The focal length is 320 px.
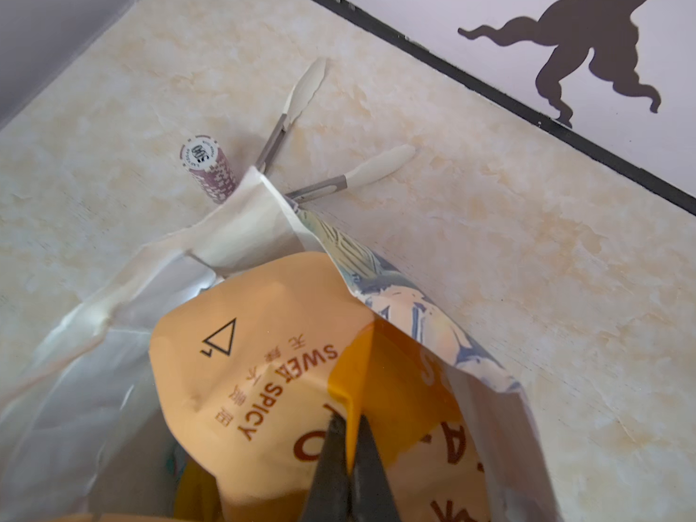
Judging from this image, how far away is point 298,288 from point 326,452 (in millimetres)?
50

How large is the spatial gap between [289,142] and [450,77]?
0.25 meters

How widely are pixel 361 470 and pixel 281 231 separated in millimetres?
91

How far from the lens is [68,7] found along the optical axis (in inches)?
17.02

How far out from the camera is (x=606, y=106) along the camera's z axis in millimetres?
395

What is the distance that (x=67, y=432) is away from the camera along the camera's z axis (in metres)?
0.12

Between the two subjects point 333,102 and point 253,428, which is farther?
point 333,102

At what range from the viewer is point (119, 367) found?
0.442 feet

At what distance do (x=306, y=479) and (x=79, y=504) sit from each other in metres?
0.12

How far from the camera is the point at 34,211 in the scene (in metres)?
0.36

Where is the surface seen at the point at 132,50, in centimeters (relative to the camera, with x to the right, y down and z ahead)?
(-29.1, -26.7, 42.1)

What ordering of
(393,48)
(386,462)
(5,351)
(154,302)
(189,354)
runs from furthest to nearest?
(393,48) > (5,351) > (154,302) > (189,354) > (386,462)

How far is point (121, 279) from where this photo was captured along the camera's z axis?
0.12 m

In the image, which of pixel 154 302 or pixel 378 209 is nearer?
pixel 154 302

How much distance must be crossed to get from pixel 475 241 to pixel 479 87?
222 millimetres

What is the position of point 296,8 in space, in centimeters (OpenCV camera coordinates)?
(-7.4, -34.1, 44.8)

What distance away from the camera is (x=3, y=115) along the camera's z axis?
0.44 m

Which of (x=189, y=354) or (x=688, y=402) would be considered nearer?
(x=189, y=354)

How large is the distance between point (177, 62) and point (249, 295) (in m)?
0.44

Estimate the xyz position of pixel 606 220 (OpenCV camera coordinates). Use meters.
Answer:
(0.315, -0.047, 0.383)

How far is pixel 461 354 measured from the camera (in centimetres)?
9.5

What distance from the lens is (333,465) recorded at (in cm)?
7.4

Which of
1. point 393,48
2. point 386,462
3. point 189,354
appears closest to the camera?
point 386,462
